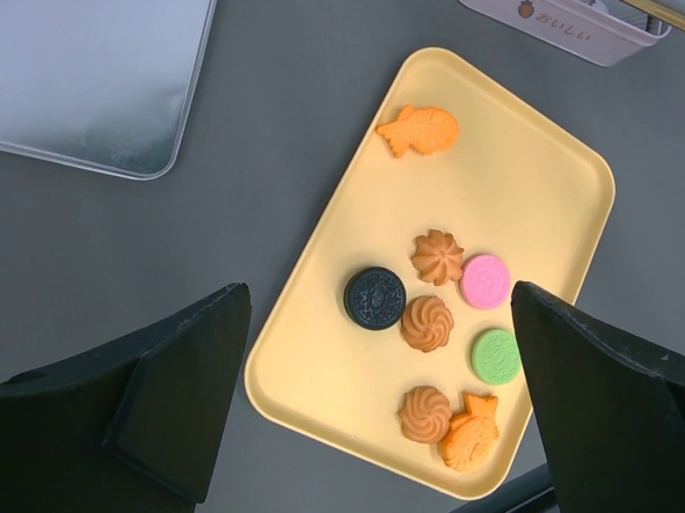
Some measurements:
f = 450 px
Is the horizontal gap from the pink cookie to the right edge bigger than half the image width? no
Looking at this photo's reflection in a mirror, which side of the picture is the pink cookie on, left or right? left
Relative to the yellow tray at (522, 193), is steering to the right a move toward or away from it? toward
